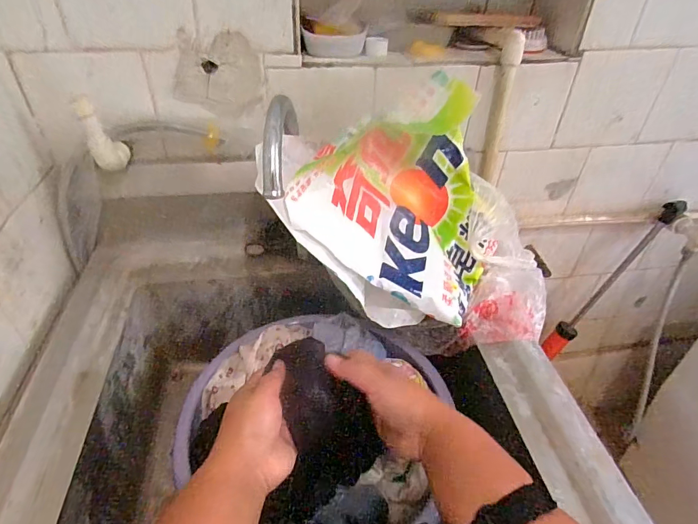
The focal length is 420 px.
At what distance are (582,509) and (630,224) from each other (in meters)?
0.599

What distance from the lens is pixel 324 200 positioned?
0.515 meters

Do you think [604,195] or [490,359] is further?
[604,195]

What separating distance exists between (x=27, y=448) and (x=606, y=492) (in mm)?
550

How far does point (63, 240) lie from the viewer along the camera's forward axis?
60.1cm

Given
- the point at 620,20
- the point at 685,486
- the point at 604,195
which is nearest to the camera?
the point at 620,20

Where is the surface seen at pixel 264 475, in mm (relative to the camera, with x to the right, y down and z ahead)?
(-71, 178, 351)

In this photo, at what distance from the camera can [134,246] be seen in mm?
632

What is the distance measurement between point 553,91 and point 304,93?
36.7 cm

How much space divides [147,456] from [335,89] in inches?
22.70

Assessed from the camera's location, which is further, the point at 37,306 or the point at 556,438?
the point at 37,306

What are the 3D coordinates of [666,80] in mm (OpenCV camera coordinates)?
(473, -271, 634)

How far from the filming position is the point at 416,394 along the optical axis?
0.379 m

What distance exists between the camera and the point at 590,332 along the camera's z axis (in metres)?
1.082

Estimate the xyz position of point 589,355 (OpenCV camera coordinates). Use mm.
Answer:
(625, 245, 1105)

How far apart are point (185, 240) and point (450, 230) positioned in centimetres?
40.1

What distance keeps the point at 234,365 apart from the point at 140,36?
437 mm

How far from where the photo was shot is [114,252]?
62.3 cm

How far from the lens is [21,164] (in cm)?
53.7

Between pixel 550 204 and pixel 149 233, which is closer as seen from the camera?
pixel 149 233

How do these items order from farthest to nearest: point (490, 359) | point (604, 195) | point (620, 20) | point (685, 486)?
point (685, 486) > point (604, 195) > point (620, 20) > point (490, 359)

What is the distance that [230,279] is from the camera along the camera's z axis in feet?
2.071

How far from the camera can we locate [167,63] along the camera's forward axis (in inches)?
21.46
